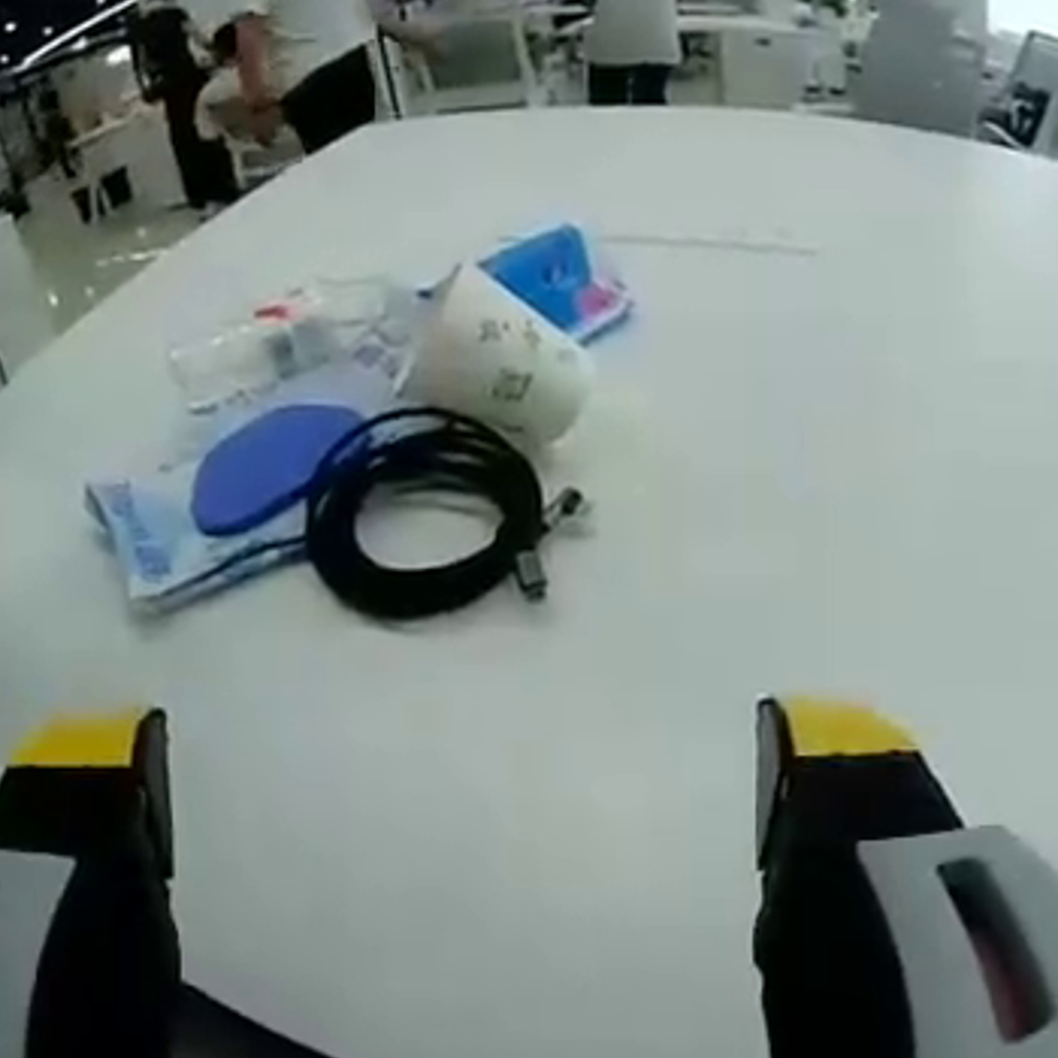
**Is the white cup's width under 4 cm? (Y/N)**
N

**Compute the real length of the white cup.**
8.3 cm

